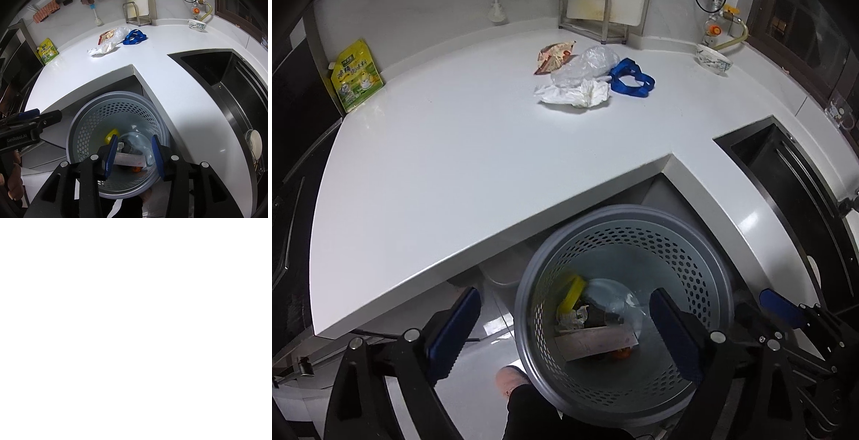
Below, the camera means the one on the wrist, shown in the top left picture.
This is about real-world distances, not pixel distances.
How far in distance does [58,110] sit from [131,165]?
341 mm

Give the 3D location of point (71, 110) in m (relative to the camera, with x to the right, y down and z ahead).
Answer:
(-0.200, -0.013, 0.286)

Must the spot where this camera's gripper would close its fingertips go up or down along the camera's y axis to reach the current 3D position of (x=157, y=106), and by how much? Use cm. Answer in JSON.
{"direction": "up", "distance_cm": 5.2}

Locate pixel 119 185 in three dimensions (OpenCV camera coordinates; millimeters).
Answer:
(-38, 182, 216)

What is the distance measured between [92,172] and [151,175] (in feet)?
0.500

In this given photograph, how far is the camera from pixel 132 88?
0.304 meters

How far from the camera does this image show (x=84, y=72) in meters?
0.245

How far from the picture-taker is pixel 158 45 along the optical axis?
25.9 cm

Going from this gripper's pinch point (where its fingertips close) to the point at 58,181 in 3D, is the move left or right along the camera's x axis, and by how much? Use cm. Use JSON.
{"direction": "left", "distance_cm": 5.8}

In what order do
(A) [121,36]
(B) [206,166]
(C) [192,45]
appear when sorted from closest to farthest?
(B) [206,166], (C) [192,45], (A) [121,36]

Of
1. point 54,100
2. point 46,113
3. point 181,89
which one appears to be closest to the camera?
point 46,113

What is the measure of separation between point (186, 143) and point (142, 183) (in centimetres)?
12.1

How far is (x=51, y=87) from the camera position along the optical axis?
0.260m

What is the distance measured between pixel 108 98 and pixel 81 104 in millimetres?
89

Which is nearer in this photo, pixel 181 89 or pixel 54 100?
pixel 181 89

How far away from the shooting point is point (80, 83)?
22.4 cm

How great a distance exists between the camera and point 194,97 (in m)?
0.154

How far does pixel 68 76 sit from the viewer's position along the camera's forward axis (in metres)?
0.259

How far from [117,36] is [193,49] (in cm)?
26.8

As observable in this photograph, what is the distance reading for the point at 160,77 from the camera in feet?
0.616

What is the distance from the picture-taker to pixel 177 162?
70mm

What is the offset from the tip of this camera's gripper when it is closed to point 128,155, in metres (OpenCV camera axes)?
(-0.024, 0.128, 0.264)

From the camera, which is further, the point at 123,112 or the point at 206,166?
the point at 123,112

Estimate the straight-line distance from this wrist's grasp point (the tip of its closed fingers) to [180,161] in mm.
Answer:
68

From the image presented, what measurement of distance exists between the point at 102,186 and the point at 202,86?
308 mm

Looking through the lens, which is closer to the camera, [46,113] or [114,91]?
[46,113]

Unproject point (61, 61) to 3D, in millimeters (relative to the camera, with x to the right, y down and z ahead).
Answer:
(-351, -254, 358)
